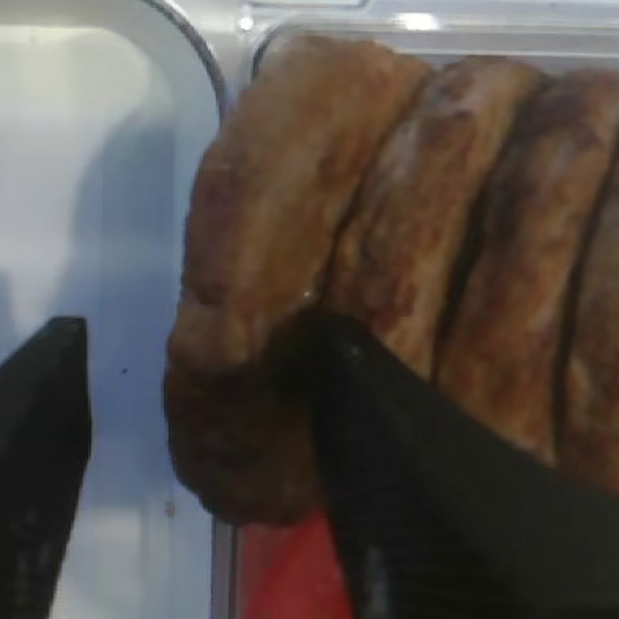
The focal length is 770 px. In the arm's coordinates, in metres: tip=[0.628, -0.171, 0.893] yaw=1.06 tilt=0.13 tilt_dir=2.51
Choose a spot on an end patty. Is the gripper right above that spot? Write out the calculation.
End patty: at (274, 273)
Where the gripper would land: (204, 374)
Error right in the picture: about 0.010 m
Error up in the picture: about 0.018 m
Picture right, in the arm's axes = (cos(yaw), sin(yaw)) = (cos(1.06), sin(1.06)) = (0.489, 0.872)
Picture up, in the arm's axes = (-sin(yaw), cos(yaw)) = (-0.872, 0.489)
Move = error right * picture right + error up * picture up = 0.010 * (0.489, 0.872) + 0.018 * (-0.872, 0.489) = (-0.011, 0.018) m
Goal = tip + move = (0.628, -0.171) + (-0.011, 0.018) = (0.617, -0.153) m
Distance to move = sqrt((-0.011)^2 + 0.018^2) = 0.021 m
Lined up (within 0.02 m)? 0.021 >= 0.02, so no
